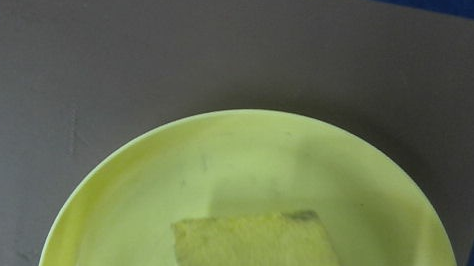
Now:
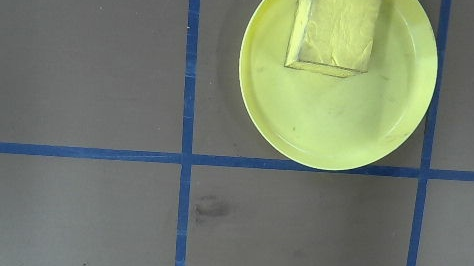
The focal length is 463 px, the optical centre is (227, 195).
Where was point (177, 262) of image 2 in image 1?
out of view
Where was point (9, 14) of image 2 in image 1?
out of view
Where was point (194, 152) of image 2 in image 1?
out of view
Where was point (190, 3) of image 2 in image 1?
out of view
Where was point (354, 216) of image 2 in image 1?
out of view
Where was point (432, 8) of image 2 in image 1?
[468, 205]
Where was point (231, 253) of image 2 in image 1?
out of view
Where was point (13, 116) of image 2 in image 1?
out of view
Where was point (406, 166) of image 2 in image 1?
out of view
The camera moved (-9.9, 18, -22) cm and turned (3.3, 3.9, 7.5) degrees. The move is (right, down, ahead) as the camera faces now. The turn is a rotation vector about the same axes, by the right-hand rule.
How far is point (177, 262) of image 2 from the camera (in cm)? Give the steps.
Same point in image 1: out of view, so can't triangulate
Estimated depth: about 45.8 cm
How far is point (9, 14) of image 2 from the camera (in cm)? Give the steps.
Same point in image 1: out of view, so can't triangulate
Estimated depth: about 40.7 cm
